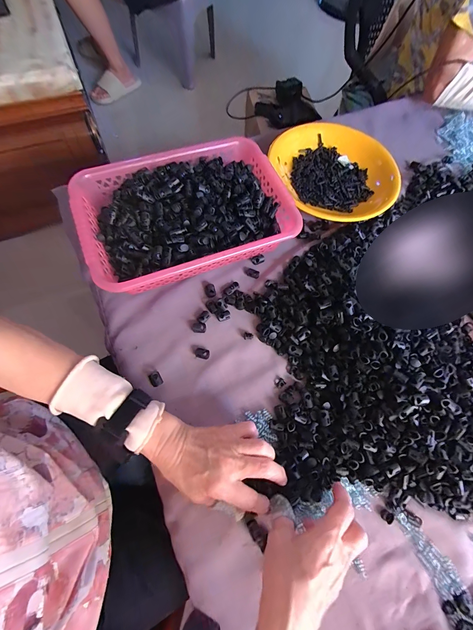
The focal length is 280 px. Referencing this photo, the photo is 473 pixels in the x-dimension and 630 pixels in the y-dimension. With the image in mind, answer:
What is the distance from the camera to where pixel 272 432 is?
36.2cm

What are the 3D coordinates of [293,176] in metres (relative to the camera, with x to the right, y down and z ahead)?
(0.112, -0.270, 0.539)

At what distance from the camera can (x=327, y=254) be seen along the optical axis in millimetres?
449

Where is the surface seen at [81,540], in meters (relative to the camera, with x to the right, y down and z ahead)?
(-0.164, 0.239, 0.293)

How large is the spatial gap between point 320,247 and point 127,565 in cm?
53.8

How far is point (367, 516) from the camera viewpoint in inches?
13.41

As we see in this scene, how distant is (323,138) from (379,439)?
1.811 feet

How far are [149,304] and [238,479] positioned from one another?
261mm

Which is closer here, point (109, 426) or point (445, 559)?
point (109, 426)

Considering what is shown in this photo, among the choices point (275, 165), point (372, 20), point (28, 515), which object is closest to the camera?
point (28, 515)

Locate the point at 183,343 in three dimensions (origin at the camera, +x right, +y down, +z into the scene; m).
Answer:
(-0.077, 0.041, 0.399)

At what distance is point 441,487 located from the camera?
333mm

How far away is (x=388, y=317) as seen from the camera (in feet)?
1.555

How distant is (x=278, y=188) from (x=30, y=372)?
40.8 cm

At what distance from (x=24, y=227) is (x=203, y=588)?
1.069 metres

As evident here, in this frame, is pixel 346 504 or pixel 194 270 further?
pixel 194 270

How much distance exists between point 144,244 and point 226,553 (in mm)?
393

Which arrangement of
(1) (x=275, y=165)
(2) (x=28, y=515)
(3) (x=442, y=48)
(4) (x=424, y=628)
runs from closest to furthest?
(2) (x=28, y=515), (4) (x=424, y=628), (1) (x=275, y=165), (3) (x=442, y=48)

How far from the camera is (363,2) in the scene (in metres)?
0.735

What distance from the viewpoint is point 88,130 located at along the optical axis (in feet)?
2.527

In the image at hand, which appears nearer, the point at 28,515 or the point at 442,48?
the point at 28,515

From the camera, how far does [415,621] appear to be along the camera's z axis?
0.304 meters

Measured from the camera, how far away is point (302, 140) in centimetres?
54.9
